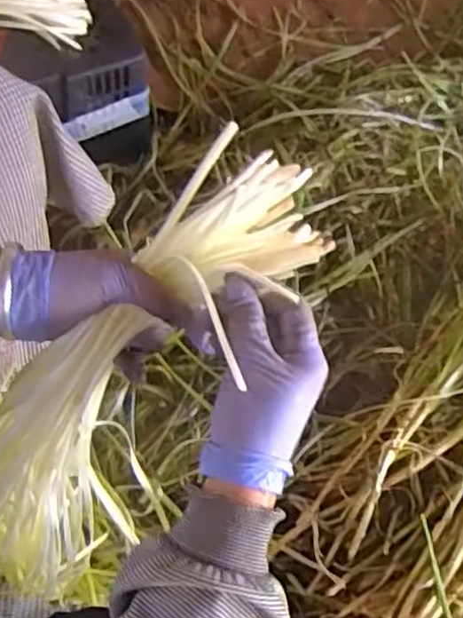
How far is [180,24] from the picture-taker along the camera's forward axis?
1058 mm

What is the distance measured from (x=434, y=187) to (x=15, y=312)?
0.628 m

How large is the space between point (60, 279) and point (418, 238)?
0.554 m

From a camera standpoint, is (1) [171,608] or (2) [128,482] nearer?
(1) [171,608]

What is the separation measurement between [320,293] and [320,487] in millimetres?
215

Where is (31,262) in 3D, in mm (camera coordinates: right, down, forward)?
(-116, -27, 405)

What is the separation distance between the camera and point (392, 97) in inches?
37.37

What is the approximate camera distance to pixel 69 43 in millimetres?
802

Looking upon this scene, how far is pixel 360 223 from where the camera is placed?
2.744ft

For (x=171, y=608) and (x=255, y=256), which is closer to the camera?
(x=171, y=608)

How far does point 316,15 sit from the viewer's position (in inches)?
43.42

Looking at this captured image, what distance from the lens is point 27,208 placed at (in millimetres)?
571

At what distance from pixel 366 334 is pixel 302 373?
1.347 ft

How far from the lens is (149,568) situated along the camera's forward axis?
0.361m

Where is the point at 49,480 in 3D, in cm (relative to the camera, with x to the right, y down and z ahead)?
(-12.1, 11.4, 45.6)

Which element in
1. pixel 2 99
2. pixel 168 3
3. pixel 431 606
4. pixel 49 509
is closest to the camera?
pixel 49 509

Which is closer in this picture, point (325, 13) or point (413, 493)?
point (413, 493)

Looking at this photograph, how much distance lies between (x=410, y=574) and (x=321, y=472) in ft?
0.420

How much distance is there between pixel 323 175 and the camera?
2.800ft

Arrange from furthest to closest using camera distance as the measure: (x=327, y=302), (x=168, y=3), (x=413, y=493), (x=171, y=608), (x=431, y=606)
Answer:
(x=168, y=3), (x=327, y=302), (x=413, y=493), (x=431, y=606), (x=171, y=608)

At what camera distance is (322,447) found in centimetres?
71.2

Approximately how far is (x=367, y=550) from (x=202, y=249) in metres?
0.421

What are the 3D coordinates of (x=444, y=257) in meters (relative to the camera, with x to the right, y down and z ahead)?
(0.251, -0.060, 0.842)
